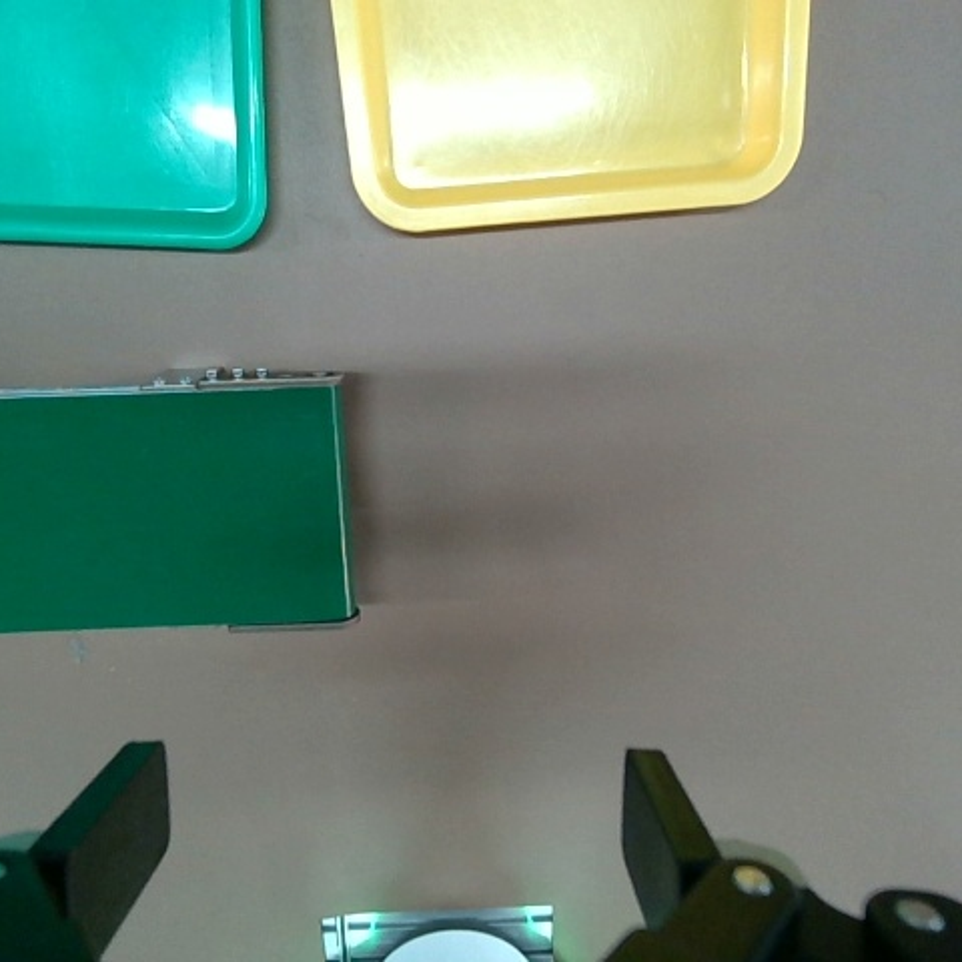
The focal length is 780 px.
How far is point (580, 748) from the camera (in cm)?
60.4
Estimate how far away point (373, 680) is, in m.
0.581
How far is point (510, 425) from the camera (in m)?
0.523
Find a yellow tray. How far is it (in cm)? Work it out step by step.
Position in the image: (496, 111)
Edges: (345, 116), (802, 116)
Size in the image = 802 − 345 = 457 px
Actual size ≈ 26.5 cm
Distance from the camera = focal length × actual size ÷ size in the image = 780 × 26.5 ÷ 457 = 45.2 cm
